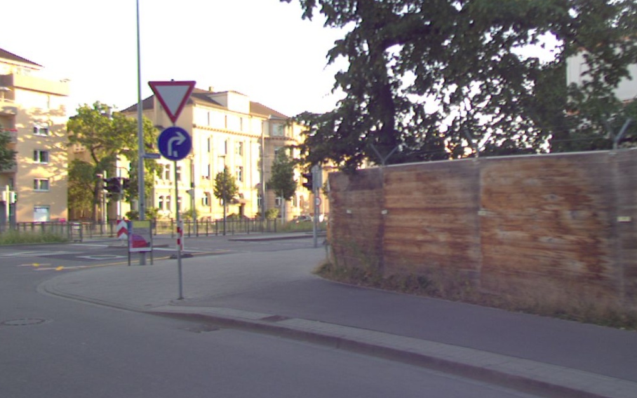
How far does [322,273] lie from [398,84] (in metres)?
4.18

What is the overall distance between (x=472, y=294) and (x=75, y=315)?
20.0 ft

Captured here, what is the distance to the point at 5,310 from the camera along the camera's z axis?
10.6m

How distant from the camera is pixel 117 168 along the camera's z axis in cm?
7622

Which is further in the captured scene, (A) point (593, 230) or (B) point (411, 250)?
(B) point (411, 250)

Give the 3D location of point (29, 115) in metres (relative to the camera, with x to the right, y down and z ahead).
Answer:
(-28.75, -8.10, 65.53)

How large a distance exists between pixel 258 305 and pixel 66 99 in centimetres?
6563

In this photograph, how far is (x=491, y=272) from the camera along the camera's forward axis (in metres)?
9.51

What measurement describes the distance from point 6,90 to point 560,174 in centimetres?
6631

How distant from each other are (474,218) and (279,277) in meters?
5.27

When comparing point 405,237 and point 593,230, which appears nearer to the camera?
point 593,230

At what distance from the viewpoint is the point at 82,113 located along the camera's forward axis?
6843 cm

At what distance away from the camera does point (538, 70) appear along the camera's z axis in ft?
39.2

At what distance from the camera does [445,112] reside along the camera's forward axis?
13.6m

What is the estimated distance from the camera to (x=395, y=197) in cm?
1144

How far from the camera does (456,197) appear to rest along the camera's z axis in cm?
1014

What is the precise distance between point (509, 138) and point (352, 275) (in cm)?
394

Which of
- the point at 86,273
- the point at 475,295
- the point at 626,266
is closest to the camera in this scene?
the point at 626,266

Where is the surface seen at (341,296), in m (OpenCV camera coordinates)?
(0.39, 1.58, 10.52)

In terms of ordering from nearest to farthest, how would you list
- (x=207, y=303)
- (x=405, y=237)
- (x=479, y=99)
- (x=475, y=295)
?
1. (x=475, y=295)
2. (x=207, y=303)
3. (x=405, y=237)
4. (x=479, y=99)

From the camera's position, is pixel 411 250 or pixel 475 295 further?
pixel 411 250

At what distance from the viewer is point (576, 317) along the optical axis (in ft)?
25.3

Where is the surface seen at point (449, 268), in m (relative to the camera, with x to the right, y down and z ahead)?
(2.15, 1.11, 10.20)
